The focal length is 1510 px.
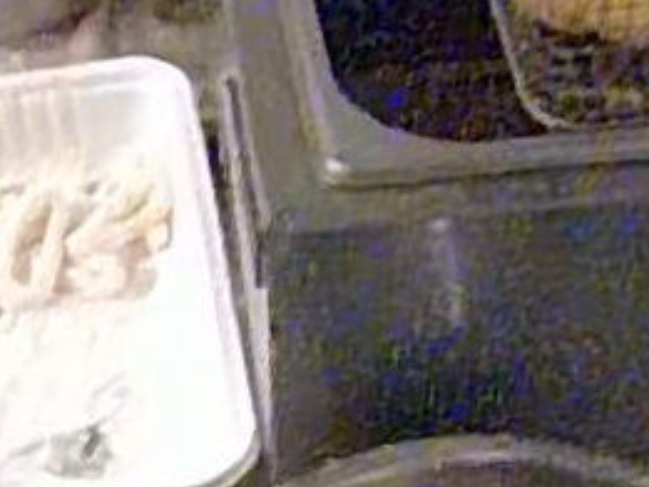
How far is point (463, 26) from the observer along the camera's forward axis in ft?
2.485

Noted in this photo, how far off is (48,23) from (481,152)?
0.386 metres

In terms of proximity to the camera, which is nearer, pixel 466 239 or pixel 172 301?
pixel 466 239

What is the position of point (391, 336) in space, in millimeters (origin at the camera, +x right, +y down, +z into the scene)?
(21, 29, 475)

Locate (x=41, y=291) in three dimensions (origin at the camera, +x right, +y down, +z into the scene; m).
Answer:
(-0.123, 0.021, 0.651)

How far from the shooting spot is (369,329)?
1.556 ft

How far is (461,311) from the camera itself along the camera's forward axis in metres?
0.475

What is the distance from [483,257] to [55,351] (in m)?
0.240

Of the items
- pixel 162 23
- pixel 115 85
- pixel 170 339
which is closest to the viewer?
pixel 170 339

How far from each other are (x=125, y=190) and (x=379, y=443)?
25.0 centimetres

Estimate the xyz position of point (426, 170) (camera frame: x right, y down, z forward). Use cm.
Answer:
(3.0, -2.2, 46.3)

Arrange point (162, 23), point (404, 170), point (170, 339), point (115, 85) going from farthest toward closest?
1. point (162, 23)
2. point (115, 85)
3. point (170, 339)
4. point (404, 170)

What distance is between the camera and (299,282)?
47.2cm

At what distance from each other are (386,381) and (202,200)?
0.223 metres

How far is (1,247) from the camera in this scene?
661mm

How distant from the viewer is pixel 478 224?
46.8cm

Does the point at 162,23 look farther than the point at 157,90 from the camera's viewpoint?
Yes

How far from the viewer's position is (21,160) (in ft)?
2.341

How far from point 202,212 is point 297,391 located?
0.699 feet

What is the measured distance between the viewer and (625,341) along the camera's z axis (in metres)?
0.482

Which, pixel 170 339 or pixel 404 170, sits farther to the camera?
pixel 170 339

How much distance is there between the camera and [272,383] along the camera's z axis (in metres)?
0.477

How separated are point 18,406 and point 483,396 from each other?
0.739ft
